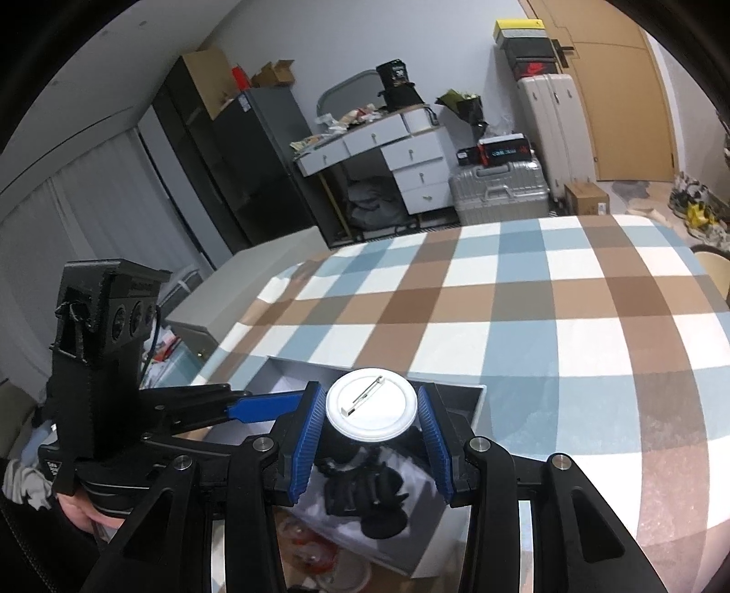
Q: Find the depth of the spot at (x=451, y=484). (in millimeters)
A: 66 millimeters.
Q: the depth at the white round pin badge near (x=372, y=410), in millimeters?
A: 121 millimeters.
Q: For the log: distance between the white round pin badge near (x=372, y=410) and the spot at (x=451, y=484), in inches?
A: 2.4 inches.
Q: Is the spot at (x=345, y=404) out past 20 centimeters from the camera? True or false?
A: False.
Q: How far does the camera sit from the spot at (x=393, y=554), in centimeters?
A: 12.3 centimeters.
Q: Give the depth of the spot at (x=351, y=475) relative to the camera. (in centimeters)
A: 14.0 centimeters.
